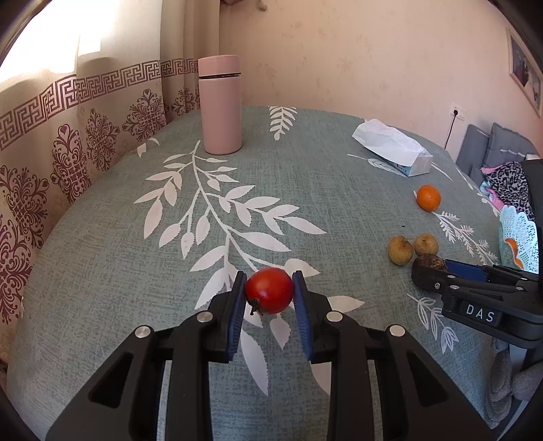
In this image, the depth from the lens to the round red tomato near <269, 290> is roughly 11 centimeters.
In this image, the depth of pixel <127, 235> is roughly 17 centimeters.
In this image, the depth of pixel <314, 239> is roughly 19 centimeters.
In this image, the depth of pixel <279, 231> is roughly 20 centimeters.
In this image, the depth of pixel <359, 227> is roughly 21 centimeters.
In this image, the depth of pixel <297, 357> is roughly 12 centimeters.
